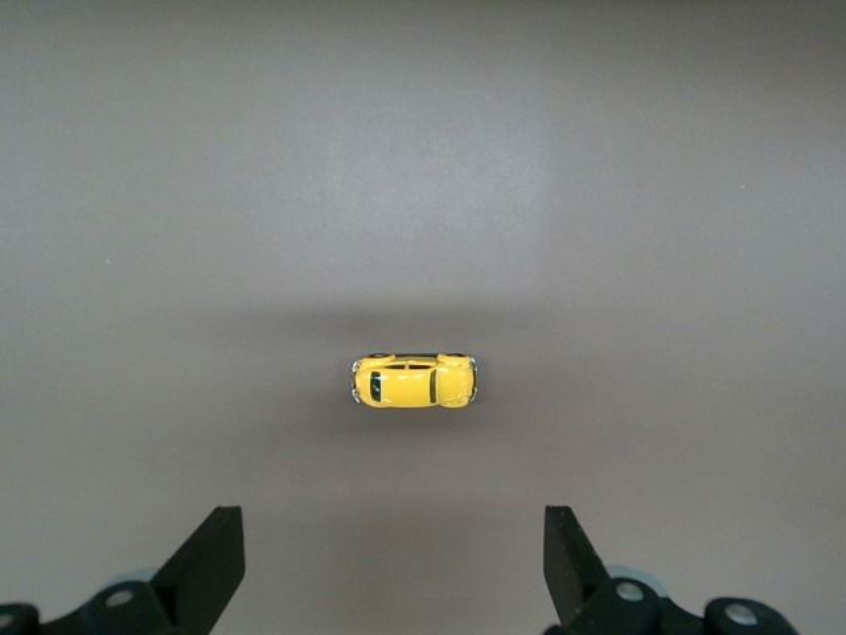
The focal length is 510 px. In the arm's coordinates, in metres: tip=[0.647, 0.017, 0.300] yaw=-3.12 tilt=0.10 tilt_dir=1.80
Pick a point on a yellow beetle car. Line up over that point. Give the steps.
Yellow beetle car: pixel (406, 380)
Going straight down, the gripper lands at: (408, 330)
Error right in the image ≈ -0.003 m
Error up in the image ≈ -0.036 m
Image right, in the arm's axes = (cos(yaw), sin(yaw)) = (cos(-3.12), sin(-3.12)) = (-1.000, -0.022)
Image up, in the arm's axes = (-sin(yaw), cos(yaw)) = (0.022, -1.000)
Move = error right × image right + error up × image up = -0.003 × (-1.000, -0.022) + (-0.036) × (0.022, -1.000) = (0.002, 0.036) m
Target = tip + move = (0.647, 0.017) + (0.002, 0.036) = (0.649, 0.053) m
Length of the move = √(0.002² + 0.036²) = 0.036 m
Lined up to begin with (within 0.02 m)? 0.036 ≥ 0.02, so no
